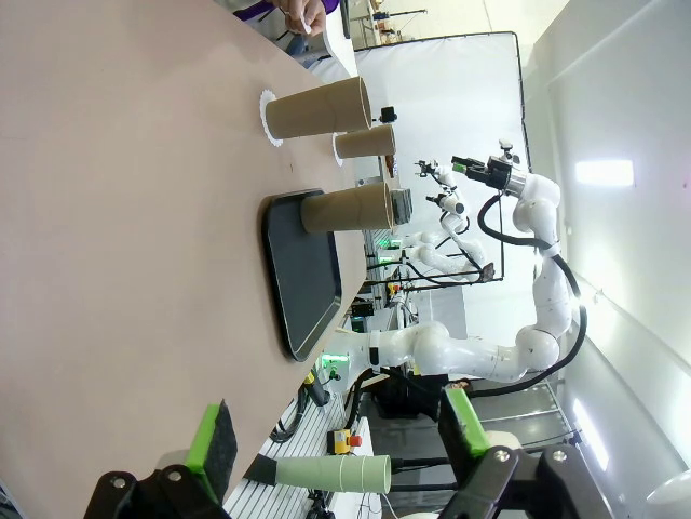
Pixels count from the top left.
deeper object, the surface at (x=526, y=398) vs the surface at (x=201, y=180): the surface at (x=526, y=398)
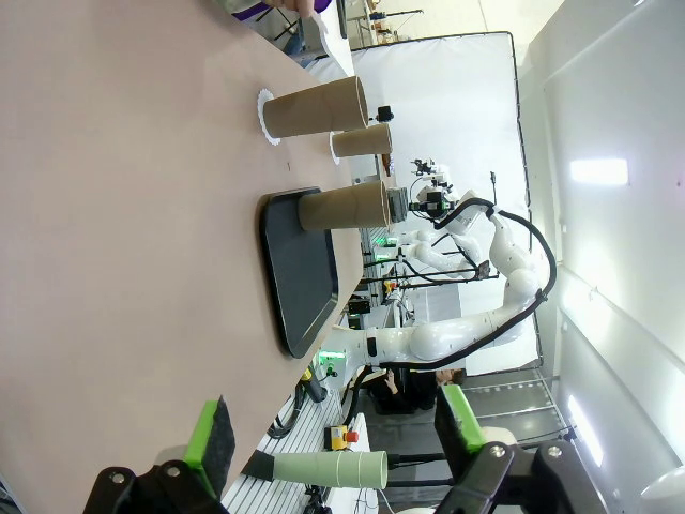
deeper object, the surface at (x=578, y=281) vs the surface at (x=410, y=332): the surface at (x=578, y=281)
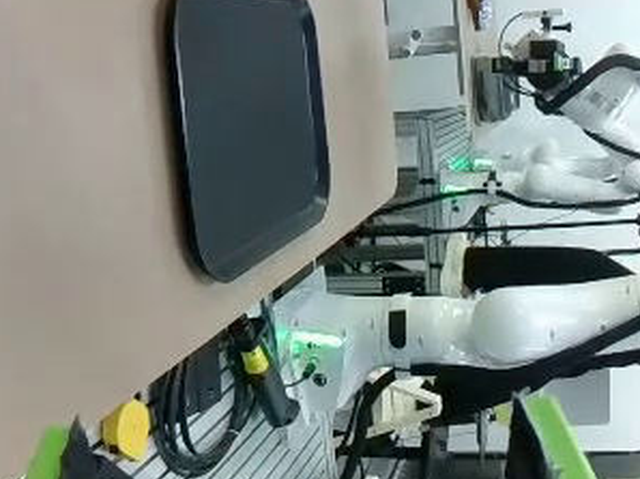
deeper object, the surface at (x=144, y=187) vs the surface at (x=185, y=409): the surface at (x=185, y=409)
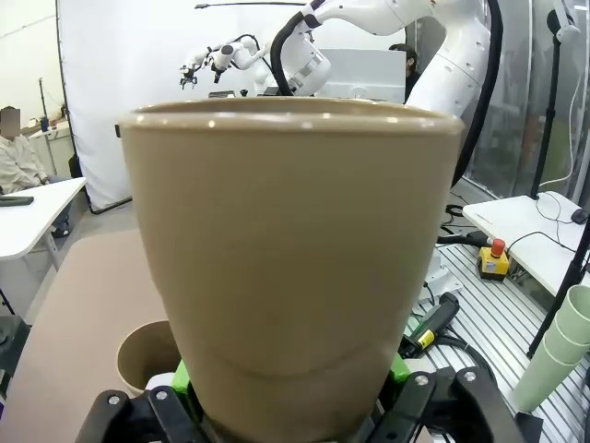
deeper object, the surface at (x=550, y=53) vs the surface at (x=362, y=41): the surface at (x=362, y=41)
